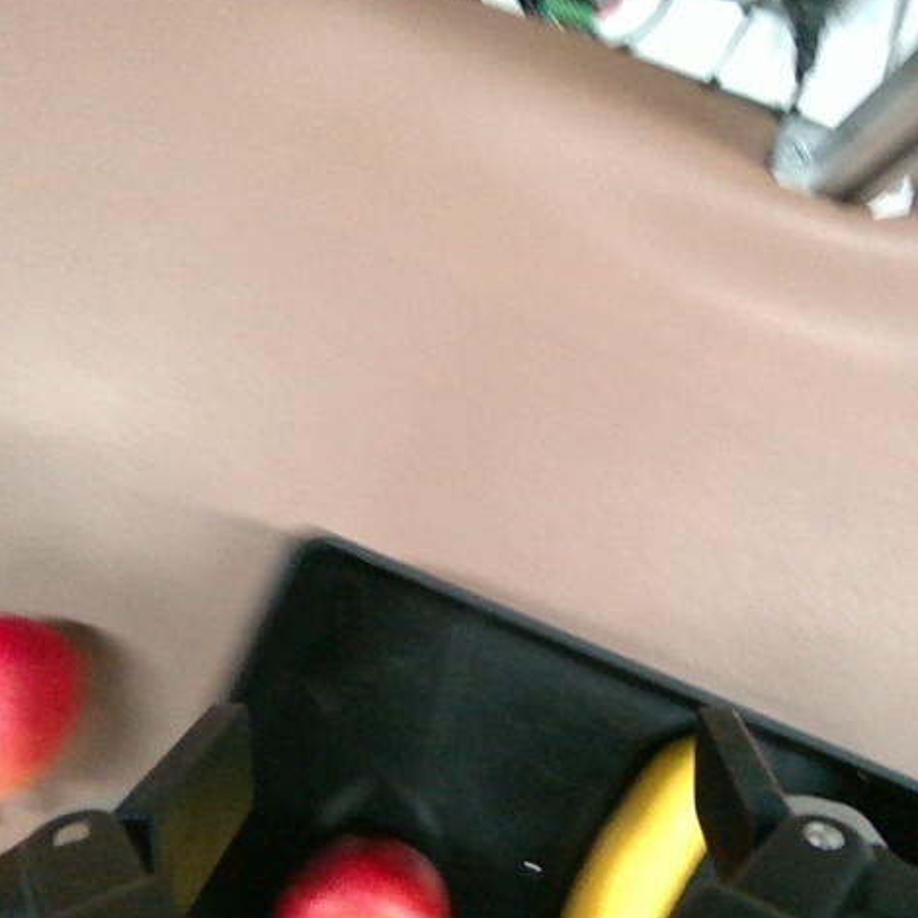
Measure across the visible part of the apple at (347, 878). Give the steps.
Actual size ≈ 6.4 cm
Opposite edges: (292, 878), (442, 878)
Size in the image = 442 - 292 = 150 px
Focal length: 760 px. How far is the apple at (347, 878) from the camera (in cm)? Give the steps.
Distance from the camera = focal length · actual size / size in the image = 760 · 6.4 / 150 = 32.4 cm
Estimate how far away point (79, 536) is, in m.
0.360
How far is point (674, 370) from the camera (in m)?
0.401
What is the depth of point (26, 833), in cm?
34.7
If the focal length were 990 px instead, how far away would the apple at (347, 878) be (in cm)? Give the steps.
Distance from the camera = focal length · actual size / size in the image = 990 · 6.4 / 150 = 42.2 cm
